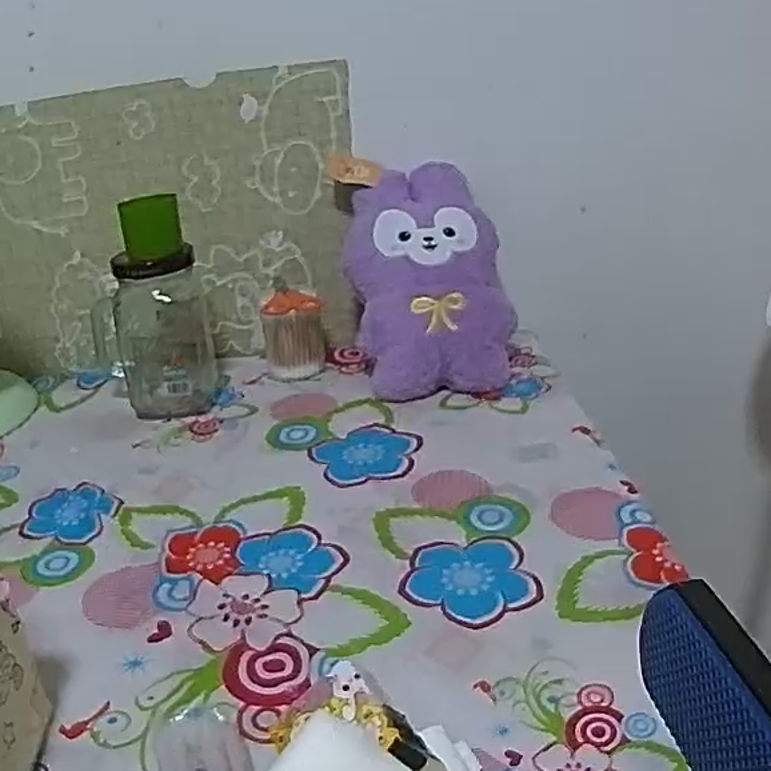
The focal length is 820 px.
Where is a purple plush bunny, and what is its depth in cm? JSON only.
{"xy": [419, 259], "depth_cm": 69.7}
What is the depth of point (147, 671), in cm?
41.0
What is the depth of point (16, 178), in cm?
78.9
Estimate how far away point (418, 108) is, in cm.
76.2
